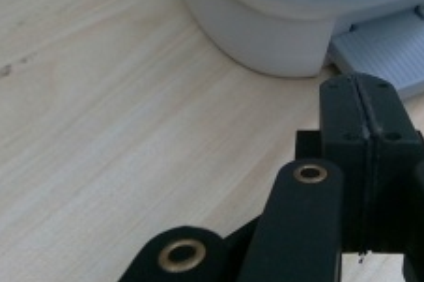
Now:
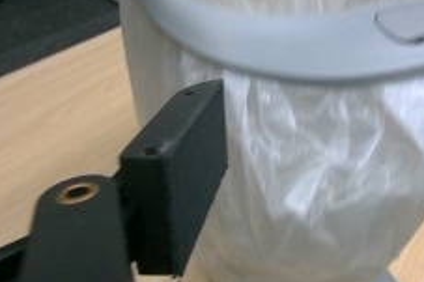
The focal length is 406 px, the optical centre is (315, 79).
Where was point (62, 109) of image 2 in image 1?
out of view
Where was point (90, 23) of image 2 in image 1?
out of view
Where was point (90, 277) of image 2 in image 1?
on the gripper
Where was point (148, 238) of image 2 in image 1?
on the gripper
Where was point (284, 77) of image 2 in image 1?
out of view
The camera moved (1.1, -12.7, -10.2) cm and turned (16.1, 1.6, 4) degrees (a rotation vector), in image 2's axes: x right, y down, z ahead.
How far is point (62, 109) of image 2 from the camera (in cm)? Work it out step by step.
In image 1: out of view, so can't triangulate
Depth ~ 46.0 cm
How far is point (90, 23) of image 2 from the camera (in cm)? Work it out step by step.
In image 1: out of view, so can't triangulate
Depth ~ 175.7 cm
